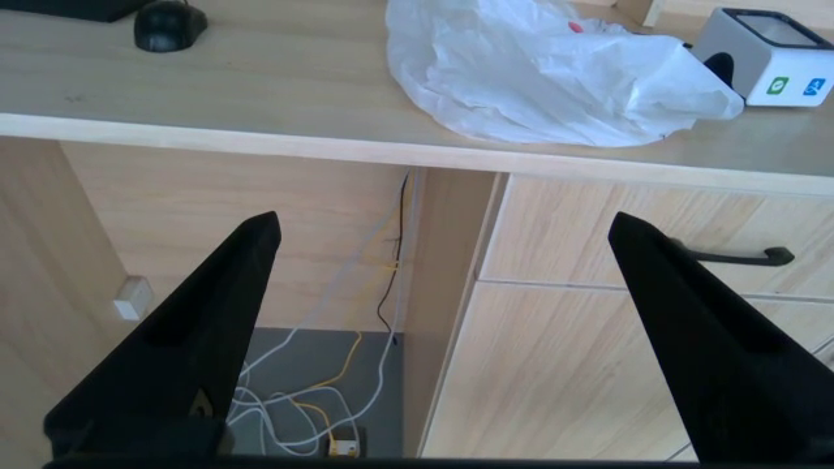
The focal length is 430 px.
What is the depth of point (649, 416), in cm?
62.0
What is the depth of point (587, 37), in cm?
25.3
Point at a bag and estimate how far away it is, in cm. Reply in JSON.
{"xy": [549, 65], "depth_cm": 25.9}
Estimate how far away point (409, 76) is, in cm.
35.0
